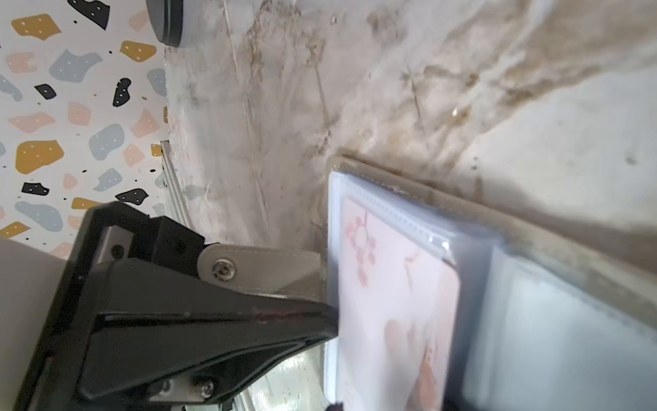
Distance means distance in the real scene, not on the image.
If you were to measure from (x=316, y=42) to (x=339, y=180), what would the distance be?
2.21 inches

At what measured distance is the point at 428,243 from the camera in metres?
0.082

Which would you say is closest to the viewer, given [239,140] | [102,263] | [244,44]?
[102,263]

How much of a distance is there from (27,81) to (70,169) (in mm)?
123

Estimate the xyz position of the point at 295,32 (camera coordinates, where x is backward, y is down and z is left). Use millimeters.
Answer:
(-159, -69, 12)

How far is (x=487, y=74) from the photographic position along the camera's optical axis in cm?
7.6

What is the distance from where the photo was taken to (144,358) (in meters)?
0.125

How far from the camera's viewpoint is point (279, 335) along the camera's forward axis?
125 mm

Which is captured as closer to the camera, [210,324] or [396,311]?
[396,311]

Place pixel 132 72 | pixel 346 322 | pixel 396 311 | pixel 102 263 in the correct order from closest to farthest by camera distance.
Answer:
pixel 396 311, pixel 346 322, pixel 102 263, pixel 132 72

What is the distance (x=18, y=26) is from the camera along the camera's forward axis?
0.496 meters

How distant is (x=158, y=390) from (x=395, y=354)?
0.288ft

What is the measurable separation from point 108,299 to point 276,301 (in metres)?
0.056

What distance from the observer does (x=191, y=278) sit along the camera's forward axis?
0.136 metres

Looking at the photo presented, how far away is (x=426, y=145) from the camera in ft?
0.312

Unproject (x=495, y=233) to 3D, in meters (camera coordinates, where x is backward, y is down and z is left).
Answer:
(-0.076, 0.006, -0.039)

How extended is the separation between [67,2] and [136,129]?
0.164 meters

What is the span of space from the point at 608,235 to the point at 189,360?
12.4 centimetres

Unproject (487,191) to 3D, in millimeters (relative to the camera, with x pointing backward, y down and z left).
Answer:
(-79, -3, -38)

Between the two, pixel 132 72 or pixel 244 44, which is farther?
pixel 132 72

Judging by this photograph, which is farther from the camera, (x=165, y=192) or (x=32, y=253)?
(x=165, y=192)

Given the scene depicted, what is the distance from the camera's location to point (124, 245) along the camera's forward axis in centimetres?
16.4

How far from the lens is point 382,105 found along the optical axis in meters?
0.111
